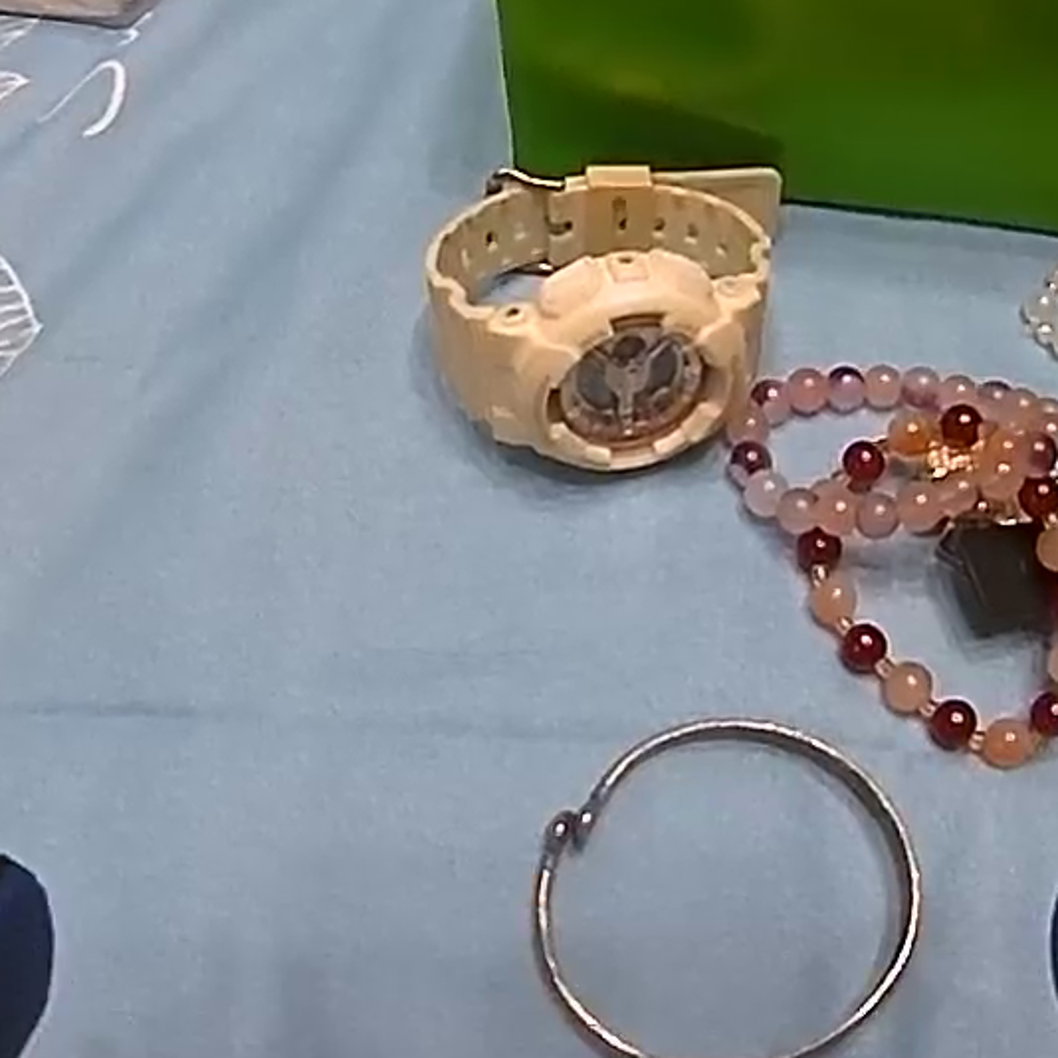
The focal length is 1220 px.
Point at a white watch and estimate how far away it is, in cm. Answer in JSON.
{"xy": [619, 361], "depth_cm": 21.1}
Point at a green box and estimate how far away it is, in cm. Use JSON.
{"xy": [926, 30], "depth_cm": 21.0}
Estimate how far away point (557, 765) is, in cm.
20.1
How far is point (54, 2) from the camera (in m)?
0.307
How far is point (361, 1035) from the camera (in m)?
0.181
